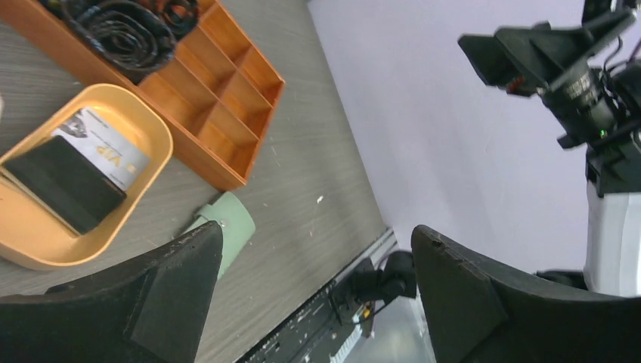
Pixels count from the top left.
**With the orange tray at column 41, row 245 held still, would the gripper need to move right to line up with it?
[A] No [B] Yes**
[A]

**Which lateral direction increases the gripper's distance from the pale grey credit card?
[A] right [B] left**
[A]

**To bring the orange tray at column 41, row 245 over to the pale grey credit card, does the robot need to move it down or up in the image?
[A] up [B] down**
[A]

